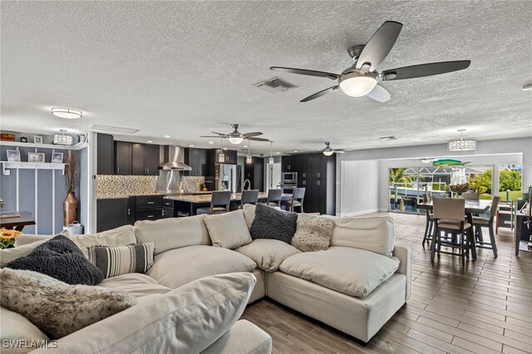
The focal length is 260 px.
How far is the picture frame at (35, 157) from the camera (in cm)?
561.3
